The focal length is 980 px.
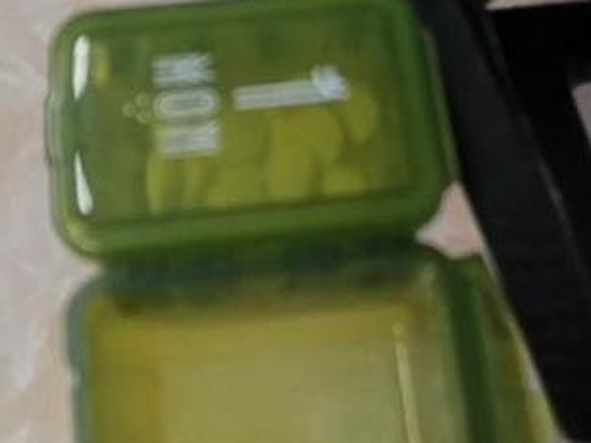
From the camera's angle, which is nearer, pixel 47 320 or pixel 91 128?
pixel 91 128

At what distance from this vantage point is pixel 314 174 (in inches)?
3.69

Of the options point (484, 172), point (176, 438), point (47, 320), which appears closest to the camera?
point (176, 438)

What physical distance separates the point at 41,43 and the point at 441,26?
0.179 m

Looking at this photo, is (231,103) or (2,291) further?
(2,291)

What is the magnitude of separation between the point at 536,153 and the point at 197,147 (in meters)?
0.046

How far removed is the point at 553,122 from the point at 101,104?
0.109m

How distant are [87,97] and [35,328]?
0.488 ft

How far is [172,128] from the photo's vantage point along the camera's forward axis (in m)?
0.095

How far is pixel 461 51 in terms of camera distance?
0.114 metres

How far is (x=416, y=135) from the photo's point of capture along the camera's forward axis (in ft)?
0.312

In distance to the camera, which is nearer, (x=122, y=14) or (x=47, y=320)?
(x=122, y=14)

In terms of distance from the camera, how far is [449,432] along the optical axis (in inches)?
3.52

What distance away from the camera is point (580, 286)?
116 mm

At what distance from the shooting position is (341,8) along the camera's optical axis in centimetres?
10.0

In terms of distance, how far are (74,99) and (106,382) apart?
1.09 inches

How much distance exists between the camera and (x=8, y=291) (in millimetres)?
235

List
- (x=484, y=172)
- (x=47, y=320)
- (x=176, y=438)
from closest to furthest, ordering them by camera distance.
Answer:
(x=176, y=438) < (x=484, y=172) < (x=47, y=320)

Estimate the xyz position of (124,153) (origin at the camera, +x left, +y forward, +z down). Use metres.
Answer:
(0.017, 0.094, -0.007)

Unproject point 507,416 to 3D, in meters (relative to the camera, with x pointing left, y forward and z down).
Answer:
(-0.020, 0.092, 0.019)

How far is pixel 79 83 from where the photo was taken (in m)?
0.096

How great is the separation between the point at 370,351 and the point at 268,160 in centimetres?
2.1

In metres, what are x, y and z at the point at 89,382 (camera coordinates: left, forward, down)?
(0.019, 0.091, 0.015)
